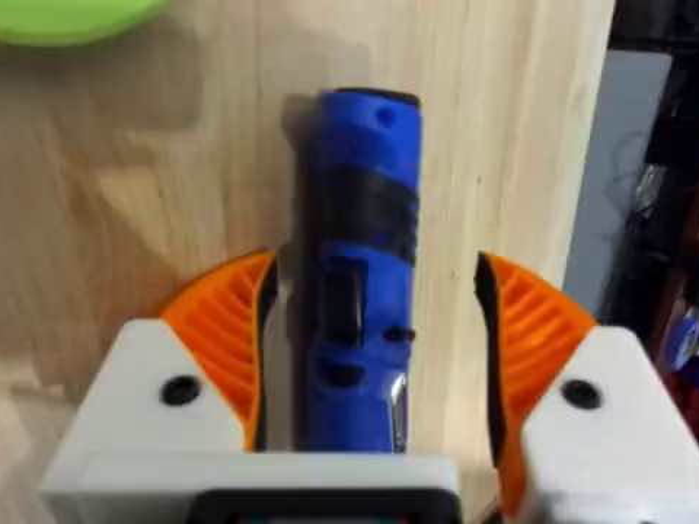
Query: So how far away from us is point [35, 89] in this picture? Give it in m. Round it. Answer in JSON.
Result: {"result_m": 0.14}
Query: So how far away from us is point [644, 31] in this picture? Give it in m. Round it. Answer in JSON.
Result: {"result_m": 2.25}
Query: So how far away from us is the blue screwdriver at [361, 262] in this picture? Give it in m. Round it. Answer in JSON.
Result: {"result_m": 0.19}
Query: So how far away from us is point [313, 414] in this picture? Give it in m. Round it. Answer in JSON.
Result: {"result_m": 0.21}
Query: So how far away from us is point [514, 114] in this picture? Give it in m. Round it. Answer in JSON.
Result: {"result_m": 0.29}
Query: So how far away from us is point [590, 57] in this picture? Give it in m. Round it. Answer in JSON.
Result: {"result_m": 0.32}
